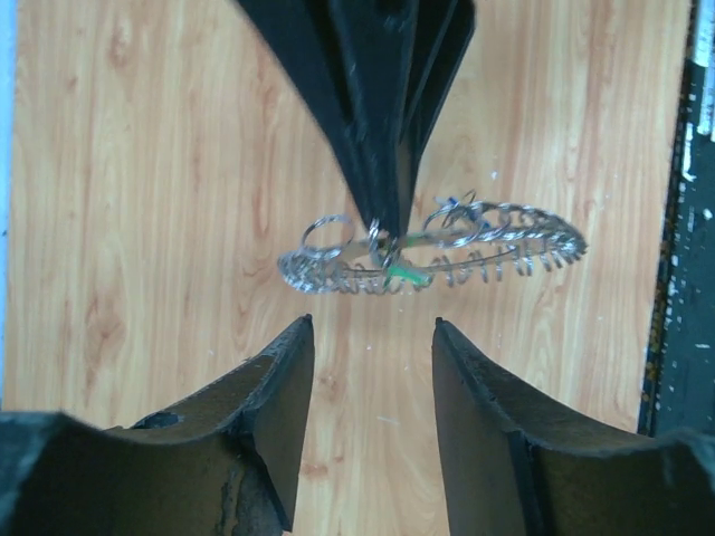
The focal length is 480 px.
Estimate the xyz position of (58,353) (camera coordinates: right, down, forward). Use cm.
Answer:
(-35.5, 10.2, 58.3)

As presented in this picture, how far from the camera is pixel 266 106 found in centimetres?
48.7

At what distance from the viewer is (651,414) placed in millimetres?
385

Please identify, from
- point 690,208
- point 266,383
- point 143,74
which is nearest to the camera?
point 266,383

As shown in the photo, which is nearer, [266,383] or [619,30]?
[266,383]

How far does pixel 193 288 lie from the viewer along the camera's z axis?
52.1 centimetres

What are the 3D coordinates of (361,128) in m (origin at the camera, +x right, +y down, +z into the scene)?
(0.001, -0.039, 0.135)

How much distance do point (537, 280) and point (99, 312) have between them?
47.7cm

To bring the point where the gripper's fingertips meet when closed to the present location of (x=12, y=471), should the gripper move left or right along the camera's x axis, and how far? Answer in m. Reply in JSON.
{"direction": "left", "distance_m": 0.027}

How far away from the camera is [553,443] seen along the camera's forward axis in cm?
6.3

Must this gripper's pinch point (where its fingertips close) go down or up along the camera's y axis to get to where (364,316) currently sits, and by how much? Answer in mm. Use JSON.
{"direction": "down", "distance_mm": 27}

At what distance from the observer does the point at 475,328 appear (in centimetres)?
42.9

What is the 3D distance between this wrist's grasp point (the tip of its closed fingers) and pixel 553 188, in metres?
0.32

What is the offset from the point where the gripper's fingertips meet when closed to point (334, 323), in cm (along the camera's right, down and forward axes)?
(-2.7, 3.5, 32.2)

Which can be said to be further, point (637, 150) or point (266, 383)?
point (637, 150)

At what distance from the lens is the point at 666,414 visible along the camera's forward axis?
1.251 ft

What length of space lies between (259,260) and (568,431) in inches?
17.54

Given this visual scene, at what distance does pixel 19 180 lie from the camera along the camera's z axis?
59.4cm

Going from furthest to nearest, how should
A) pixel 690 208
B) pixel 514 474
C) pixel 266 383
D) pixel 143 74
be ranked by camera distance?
pixel 143 74 > pixel 690 208 > pixel 266 383 > pixel 514 474

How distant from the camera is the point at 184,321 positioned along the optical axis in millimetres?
525

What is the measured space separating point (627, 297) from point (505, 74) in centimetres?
21.6

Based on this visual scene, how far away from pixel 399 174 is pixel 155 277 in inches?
17.92

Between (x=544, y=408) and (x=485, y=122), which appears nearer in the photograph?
(x=544, y=408)

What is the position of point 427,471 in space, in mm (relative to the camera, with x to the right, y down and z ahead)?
(66, 191, 447)

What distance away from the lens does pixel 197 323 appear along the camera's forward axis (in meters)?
0.52

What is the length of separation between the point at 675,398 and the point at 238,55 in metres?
0.51

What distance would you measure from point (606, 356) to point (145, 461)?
42.3 cm
